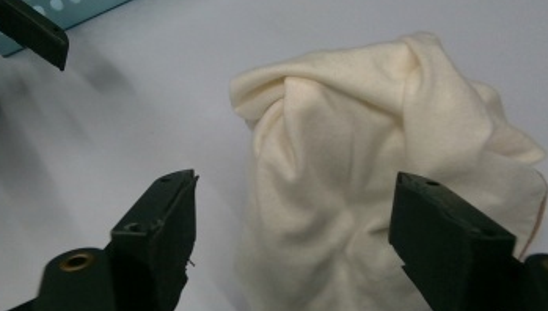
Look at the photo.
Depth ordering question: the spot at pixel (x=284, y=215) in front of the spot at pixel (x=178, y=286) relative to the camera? No
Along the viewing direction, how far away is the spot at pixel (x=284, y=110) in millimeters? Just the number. 122
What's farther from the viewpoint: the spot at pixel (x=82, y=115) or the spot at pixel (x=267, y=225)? spot at pixel (x=82, y=115)
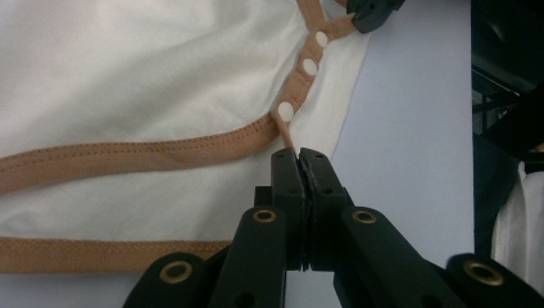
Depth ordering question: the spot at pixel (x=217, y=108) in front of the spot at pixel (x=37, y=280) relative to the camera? No
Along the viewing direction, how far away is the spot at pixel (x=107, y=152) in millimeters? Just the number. 112
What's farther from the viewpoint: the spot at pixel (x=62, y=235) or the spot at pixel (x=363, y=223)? spot at pixel (x=62, y=235)
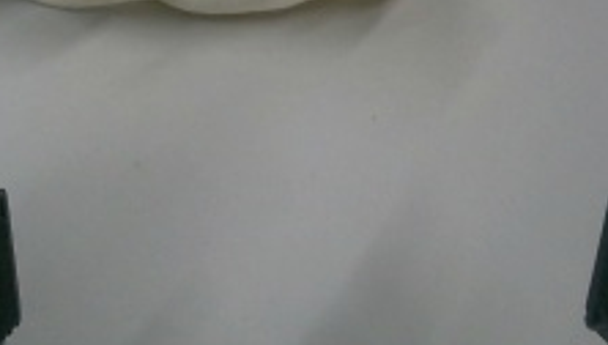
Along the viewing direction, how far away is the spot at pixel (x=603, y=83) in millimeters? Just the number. 230
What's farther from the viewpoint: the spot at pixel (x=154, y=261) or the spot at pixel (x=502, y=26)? spot at pixel (x=502, y=26)
